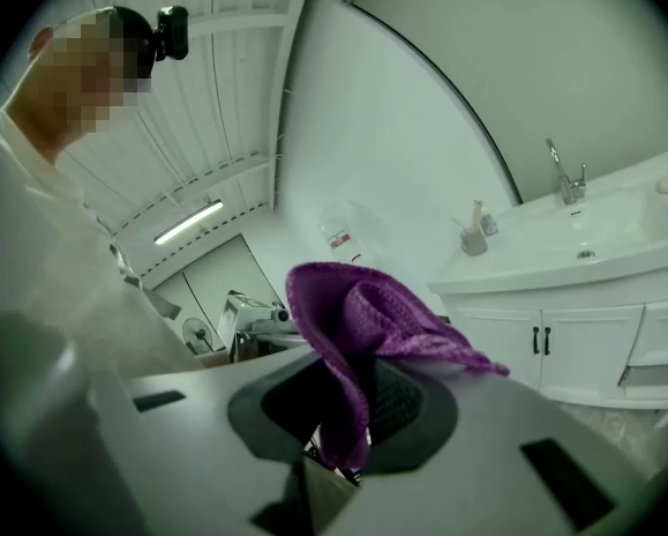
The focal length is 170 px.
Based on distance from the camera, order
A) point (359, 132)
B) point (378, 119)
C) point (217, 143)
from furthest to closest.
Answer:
point (217, 143) → point (359, 132) → point (378, 119)

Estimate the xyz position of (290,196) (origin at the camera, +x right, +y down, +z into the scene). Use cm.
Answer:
(-77.4, -122.9, 285.0)

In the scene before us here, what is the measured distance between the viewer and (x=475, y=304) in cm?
47.2

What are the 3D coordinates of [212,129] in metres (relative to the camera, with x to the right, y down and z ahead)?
(-1.422, -1.552, 1.436)

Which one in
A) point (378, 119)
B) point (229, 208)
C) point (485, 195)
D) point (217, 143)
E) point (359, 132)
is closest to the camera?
point (485, 195)

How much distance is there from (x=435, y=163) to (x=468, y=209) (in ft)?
1.013

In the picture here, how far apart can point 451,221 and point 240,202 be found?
3.804 meters

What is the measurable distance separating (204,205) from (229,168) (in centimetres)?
97.9

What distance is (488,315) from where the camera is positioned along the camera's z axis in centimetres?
44.7

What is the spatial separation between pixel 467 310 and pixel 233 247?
435.5 cm

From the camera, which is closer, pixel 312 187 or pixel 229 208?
pixel 312 187

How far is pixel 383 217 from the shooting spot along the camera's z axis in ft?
4.376

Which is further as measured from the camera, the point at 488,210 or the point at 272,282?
the point at 272,282

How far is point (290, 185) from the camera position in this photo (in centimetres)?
258.8

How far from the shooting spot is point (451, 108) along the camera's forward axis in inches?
20.22

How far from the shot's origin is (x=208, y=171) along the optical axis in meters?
1.990

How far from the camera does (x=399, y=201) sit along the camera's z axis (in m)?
1.118

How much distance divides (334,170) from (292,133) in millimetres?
868

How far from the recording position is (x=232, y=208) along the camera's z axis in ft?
10.992

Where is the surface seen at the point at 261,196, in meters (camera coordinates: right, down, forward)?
(-1.651, -1.577, 3.587)

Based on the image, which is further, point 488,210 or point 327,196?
point 327,196

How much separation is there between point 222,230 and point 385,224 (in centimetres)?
387.6

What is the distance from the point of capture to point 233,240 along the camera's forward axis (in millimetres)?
3780
